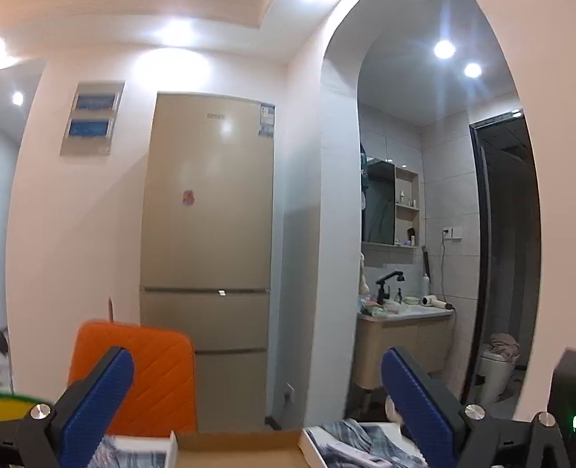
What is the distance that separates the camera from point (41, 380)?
1144mm

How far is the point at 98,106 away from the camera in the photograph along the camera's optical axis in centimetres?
140.9

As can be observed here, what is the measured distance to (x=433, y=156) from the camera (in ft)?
7.299

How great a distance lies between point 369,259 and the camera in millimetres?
2020

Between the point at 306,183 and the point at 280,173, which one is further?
the point at 280,173

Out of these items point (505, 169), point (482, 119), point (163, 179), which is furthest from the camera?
point (505, 169)

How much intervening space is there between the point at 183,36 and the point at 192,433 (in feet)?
6.733

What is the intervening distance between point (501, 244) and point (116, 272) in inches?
130.10

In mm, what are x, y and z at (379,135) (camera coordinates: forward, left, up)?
(2175, -722, 781)

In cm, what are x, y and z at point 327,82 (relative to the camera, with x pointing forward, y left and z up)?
(148.3, -23.4, 83.8)

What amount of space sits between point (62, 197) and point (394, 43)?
7.119ft

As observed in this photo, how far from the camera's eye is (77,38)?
1.290 meters

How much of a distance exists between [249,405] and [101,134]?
1.654 m

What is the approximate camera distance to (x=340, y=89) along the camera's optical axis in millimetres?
1511

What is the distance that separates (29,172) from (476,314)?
3007 millimetres

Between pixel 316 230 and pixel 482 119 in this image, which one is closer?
pixel 316 230

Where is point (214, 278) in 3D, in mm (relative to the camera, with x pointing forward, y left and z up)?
(1109, 283, -171)

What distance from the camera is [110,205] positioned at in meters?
1.420

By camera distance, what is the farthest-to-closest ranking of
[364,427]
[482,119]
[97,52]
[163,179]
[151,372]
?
[482,119] > [97,52] > [163,179] > [151,372] > [364,427]

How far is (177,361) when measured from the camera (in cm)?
62.2

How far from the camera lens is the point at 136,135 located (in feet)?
4.928

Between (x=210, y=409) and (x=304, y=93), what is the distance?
172.5cm

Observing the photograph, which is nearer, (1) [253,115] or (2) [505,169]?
(1) [253,115]
